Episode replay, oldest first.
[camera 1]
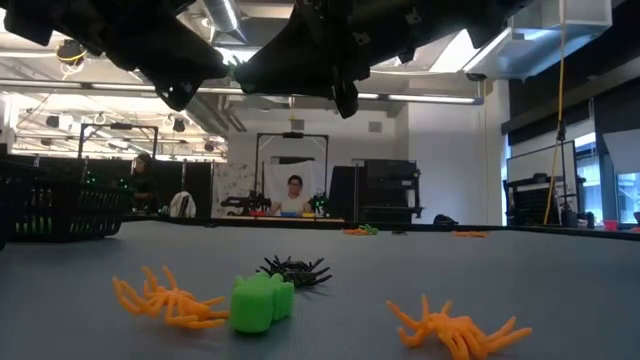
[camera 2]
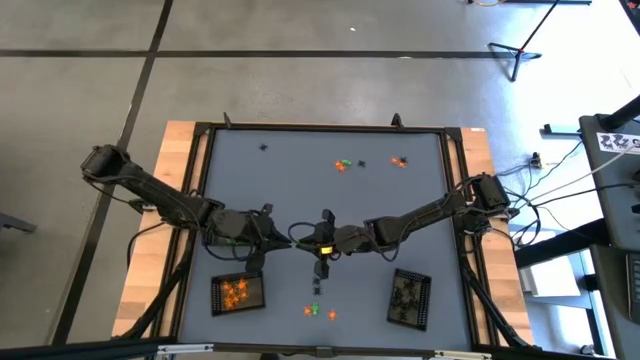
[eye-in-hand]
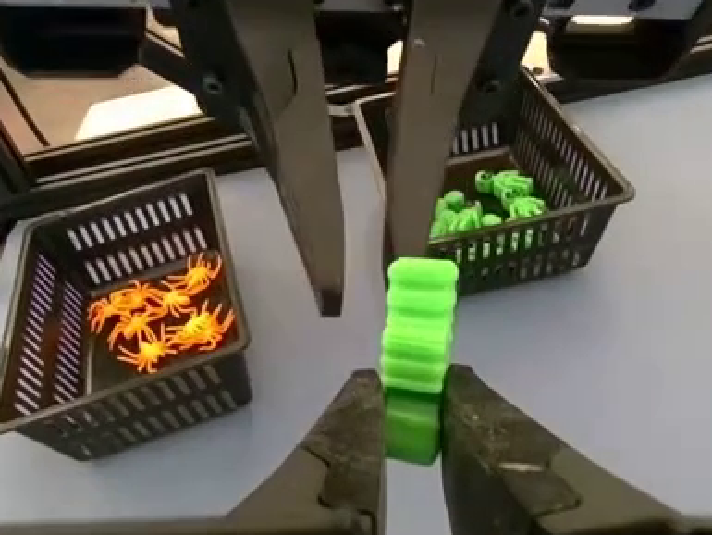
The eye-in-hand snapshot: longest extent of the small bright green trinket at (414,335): 34mm
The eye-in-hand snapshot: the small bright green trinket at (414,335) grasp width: 11mm
